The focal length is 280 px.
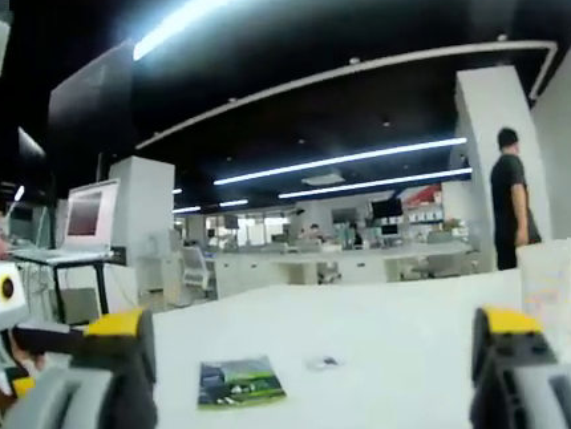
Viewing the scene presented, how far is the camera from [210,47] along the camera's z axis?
233.2 centimetres

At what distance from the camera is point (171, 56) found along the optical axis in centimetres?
241.5

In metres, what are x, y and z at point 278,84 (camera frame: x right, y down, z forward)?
(-0.106, -1.494, 2.965)

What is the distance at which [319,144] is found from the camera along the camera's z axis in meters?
4.55

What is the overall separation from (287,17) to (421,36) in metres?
1.26

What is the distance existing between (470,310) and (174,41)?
2.98m

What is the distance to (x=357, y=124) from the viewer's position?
3858mm

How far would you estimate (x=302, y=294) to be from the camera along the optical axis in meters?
1.12

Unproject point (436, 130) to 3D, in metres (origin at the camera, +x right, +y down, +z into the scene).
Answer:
(2.359, -1.295, 3.775)

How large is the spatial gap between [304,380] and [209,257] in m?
3.36

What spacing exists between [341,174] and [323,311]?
15.327 ft

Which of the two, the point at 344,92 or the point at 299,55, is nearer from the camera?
the point at 299,55

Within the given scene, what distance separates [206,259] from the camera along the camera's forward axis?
11.503ft

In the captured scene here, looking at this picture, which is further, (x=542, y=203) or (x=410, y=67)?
(x=410, y=67)

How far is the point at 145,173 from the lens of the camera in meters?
4.66

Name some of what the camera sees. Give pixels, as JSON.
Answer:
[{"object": "white tube", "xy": [547, 283]}]

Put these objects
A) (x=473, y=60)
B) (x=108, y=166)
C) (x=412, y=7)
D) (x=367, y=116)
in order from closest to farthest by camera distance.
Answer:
(x=412, y=7), (x=473, y=60), (x=367, y=116), (x=108, y=166)

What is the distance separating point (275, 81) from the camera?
2.93 m
